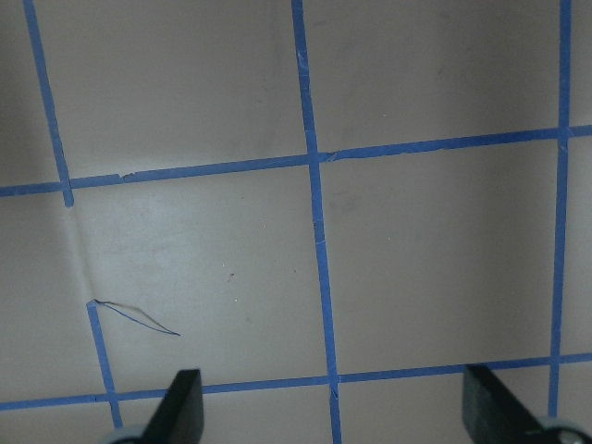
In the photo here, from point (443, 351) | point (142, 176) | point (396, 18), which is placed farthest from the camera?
point (443, 351)

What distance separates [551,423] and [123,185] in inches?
20.72

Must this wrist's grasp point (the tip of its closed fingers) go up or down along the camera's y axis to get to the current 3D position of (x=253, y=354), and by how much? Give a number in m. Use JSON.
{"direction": "down", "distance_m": 0.085}

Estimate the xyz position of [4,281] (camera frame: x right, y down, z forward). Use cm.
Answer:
(-30.8, 6.3, 44.9)

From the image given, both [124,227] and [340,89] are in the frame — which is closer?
[340,89]

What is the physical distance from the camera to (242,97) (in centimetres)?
40.3

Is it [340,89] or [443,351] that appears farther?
[443,351]

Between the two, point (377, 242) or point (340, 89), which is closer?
point (340, 89)

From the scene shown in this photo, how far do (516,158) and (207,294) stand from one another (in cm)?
33.4

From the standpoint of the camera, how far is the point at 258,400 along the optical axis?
0.48 meters

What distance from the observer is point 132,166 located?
419mm

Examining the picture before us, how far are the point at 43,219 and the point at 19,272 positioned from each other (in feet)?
0.22

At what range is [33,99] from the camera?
15.98 inches

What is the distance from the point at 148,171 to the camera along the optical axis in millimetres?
420

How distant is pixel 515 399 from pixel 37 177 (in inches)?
17.65

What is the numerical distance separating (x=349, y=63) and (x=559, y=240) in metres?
0.27

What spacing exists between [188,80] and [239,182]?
0.344ft

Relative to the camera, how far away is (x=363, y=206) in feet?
1.39

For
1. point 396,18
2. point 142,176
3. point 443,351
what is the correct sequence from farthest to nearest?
point 443,351
point 142,176
point 396,18

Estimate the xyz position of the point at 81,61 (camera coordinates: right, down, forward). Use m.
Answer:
(-0.200, -0.149, 0.398)

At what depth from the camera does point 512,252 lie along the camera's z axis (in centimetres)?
43.2

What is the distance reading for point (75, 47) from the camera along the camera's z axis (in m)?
0.40

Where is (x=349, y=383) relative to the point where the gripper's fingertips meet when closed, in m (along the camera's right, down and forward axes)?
(0.044, 0.118, 0.309)

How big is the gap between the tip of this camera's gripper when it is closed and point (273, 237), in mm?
279

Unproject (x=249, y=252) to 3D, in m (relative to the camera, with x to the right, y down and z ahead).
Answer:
(-0.049, 0.030, 0.437)

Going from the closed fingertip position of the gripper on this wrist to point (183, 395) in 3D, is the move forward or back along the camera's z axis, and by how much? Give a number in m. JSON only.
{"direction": "back", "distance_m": 0.034}

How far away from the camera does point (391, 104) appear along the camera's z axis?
0.40 m
